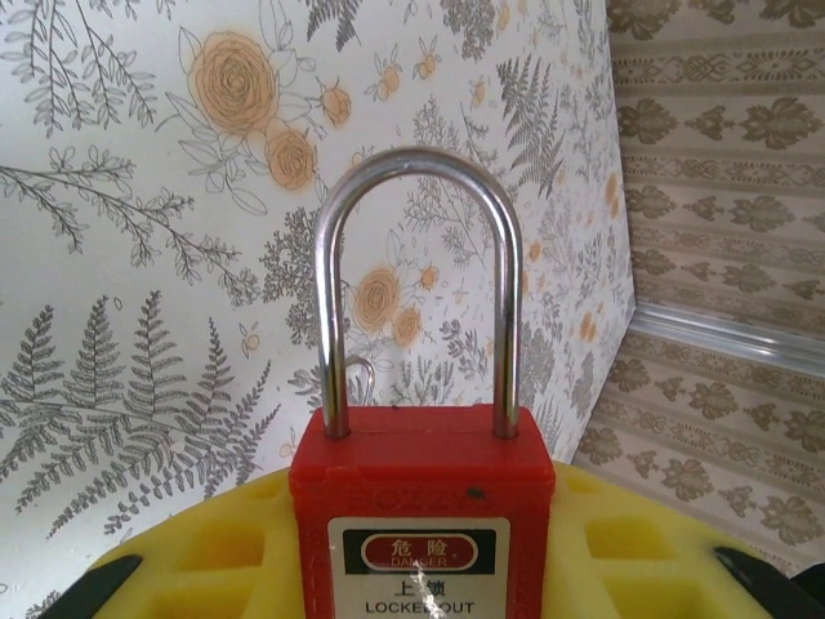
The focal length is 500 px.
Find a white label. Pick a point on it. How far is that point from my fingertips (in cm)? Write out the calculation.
Where the fingertips would meet: pixel (426, 494), depth ≈ 9.4 cm
White label: pixel (433, 568), depth ≈ 7.2 cm
Forward = object depth - fingertip depth = 7.2 - 9.4 = -2.2 cm
Right of the fingertips ≈ 0.1 cm
Down from the fingertips ≈ 0.3 cm
Straight-line distance = √(forward² + right² + down²) = √((-2.2)² + 0.1² + 0.3²) = 2.2 cm
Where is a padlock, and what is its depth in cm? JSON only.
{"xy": [422, 503], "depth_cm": 6.9}
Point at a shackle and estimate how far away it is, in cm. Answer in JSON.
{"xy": [410, 160], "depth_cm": 6.6}
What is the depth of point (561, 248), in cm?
54.6
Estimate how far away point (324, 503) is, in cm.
7.1
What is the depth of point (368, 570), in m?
0.072
